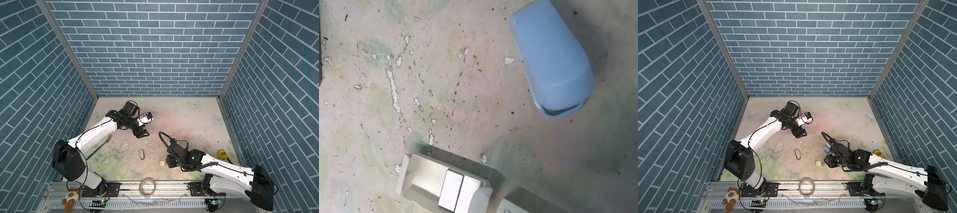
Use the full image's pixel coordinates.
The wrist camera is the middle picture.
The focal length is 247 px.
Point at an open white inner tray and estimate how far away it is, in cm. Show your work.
Pixel: (425, 175)
Opposite edges: (399, 173), (486, 207)
Apparent size = √((486 - 399)² + (207 - 173)²) = 93 px
Real size ≈ 6.2 cm
Depth = focal length · real size / apparent size = 247 · 6.2 / 93 = 16.5 cm
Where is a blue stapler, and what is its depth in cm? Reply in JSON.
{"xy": [552, 59], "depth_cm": 11.5}
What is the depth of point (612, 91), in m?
0.143
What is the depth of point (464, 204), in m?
0.165
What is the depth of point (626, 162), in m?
0.142
